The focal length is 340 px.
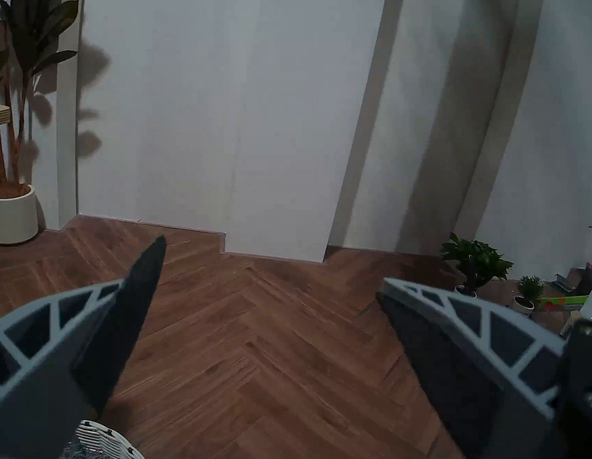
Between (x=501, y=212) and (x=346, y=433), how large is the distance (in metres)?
1.43

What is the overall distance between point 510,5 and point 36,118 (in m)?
2.34

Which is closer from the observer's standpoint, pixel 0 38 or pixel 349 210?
pixel 0 38

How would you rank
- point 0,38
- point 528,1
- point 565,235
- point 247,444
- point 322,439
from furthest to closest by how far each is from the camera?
point 565,235
point 528,1
point 0,38
point 322,439
point 247,444

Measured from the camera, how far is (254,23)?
53.71 inches

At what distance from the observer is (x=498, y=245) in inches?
72.58

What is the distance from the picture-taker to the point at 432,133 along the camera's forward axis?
1715 millimetres

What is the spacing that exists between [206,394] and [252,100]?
1068 mm

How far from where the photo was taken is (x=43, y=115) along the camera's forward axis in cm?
123.1

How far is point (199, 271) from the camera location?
142.0 centimetres

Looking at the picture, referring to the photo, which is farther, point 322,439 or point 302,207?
point 302,207

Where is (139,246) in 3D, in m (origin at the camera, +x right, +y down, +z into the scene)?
(-0.707, 0.091, 1.479)

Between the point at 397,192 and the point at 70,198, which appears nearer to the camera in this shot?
the point at 70,198

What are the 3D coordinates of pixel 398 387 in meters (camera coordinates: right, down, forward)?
(0.327, 0.501, 1.084)

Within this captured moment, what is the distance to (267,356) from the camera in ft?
3.58

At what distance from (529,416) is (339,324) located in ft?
4.25

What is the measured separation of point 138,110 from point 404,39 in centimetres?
131.9

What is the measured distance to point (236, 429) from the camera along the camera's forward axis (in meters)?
0.84

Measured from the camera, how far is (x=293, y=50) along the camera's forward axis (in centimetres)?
127.1

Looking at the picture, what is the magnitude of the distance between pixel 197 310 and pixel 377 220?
1.11 metres

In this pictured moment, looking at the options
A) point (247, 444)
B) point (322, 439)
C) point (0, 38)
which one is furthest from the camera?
point (0, 38)

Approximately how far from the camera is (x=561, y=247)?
1943 millimetres

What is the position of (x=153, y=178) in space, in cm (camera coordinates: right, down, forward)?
(-71.5, -24.1, 161.4)
